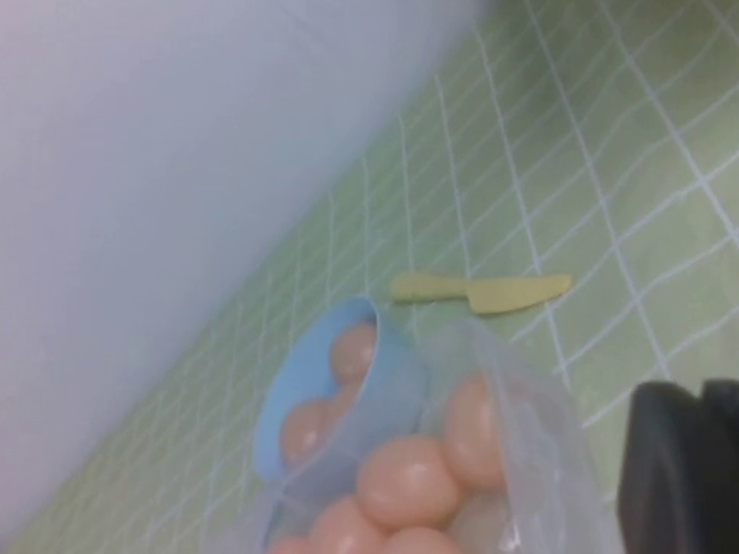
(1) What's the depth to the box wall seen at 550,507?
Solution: about 32.2 centimeters
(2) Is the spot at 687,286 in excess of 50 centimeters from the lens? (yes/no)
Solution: no
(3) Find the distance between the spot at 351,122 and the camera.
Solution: about 82.0 centimeters
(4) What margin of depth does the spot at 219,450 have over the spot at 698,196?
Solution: about 33.3 centimeters
